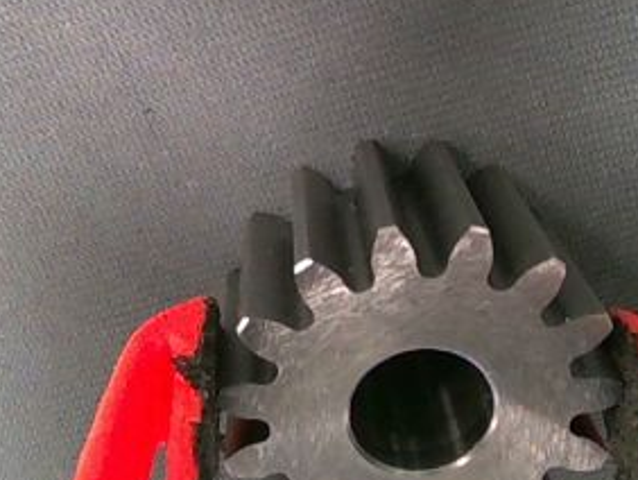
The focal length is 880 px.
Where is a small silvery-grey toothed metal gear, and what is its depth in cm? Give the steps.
Location: (415, 318)
Edges: (231, 356), (596, 356)
Apparent size = 596 - 231 = 365 px
Actual size ≈ 3.7 cm
Depth = focal length × actual size / apparent size = 880 × 3.7 / 365 = 8.9 cm
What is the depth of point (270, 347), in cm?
8.3
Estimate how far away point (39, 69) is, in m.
0.10
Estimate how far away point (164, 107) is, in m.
0.10
